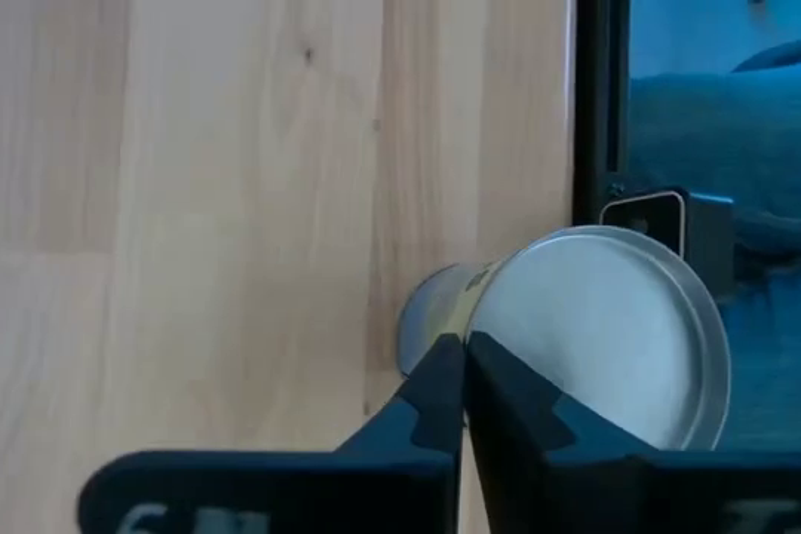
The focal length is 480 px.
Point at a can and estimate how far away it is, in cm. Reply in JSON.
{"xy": [595, 304], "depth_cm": 12.5}
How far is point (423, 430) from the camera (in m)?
0.063
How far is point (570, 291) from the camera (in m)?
0.124
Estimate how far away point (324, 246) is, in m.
0.185
